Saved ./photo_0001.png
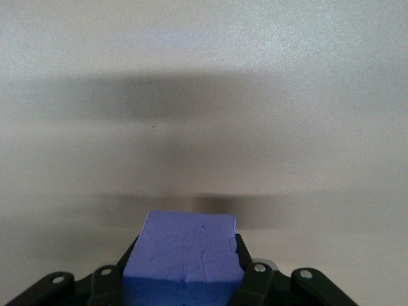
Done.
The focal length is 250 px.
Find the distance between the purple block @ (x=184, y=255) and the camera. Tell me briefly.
The depth at the purple block @ (x=184, y=255) is 12.1 centimetres.
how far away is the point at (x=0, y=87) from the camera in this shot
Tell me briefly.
The point at (x=0, y=87) sits 17.4 centimetres from the camera.
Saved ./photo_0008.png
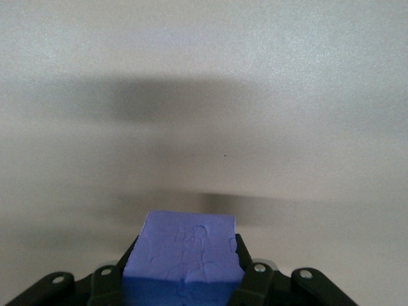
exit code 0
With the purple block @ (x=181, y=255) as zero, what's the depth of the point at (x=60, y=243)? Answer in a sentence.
Along the viewing axis, the point at (x=60, y=243) lies beyond the purple block @ (x=181, y=255) by 10.5 centimetres.
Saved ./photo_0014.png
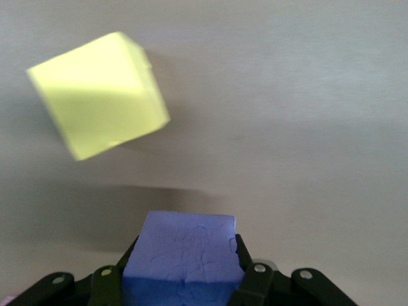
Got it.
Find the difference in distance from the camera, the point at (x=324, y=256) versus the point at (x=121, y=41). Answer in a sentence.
Relative to the point at (x=121, y=41), the point at (x=324, y=256) is further back by 10.2 centimetres.
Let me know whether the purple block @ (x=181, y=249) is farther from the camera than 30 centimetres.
no
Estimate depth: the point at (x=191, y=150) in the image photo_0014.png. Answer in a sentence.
The depth at the point at (x=191, y=150) in the image photo_0014.png is 21.9 centimetres.
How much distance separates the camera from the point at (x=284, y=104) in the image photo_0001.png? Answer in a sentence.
The distance between the camera and the point at (x=284, y=104) in the image photo_0001.png comes out to 16.3 centimetres.
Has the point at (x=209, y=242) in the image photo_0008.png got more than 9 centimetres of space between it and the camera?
yes
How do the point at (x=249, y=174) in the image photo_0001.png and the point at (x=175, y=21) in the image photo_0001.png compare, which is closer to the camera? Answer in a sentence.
Comparing the point at (x=249, y=174) in the image photo_0001.png with the point at (x=175, y=21) in the image photo_0001.png, the nearer to the camera is the point at (x=175, y=21) in the image photo_0001.png.
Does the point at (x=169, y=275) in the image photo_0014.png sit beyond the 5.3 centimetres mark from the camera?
yes
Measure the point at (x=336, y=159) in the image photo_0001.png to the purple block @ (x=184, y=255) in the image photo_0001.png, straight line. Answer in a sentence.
The direct distance between the point at (x=336, y=159) in the image photo_0001.png and the purple block @ (x=184, y=255) in the image photo_0001.png works out to 12.4 centimetres.
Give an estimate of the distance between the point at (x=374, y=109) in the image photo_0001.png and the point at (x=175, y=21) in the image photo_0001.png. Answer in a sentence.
The direct distance between the point at (x=374, y=109) in the image photo_0001.png and the point at (x=175, y=21) in the image photo_0001.png works out to 14.0 centimetres.
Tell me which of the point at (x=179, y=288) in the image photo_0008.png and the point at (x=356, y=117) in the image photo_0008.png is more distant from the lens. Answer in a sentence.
Measured from the camera, the farther of the point at (x=179, y=288) in the image photo_0008.png and the point at (x=356, y=117) in the image photo_0008.png is the point at (x=356, y=117) in the image photo_0008.png.
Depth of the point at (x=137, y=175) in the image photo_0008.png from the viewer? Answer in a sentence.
Measured from the camera, the point at (x=137, y=175) in the image photo_0008.png is 20.0 centimetres away.
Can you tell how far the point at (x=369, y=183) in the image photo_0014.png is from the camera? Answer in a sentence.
The camera sees the point at (x=369, y=183) in the image photo_0014.png at a depth of 22.8 centimetres.
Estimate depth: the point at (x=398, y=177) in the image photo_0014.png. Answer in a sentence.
The point at (x=398, y=177) in the image photo_0014.png sits 22.7 centimetres from the camera.
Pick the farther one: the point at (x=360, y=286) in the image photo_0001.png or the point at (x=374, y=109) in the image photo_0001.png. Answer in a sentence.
When the point at (x=360, y=286) in the image photo_0001.png and the point at (x=374, y=109) in the image photo_0001.png are compared by camera distance, the farther is the point at (x=360, y=286) in the image photo_0001.png.
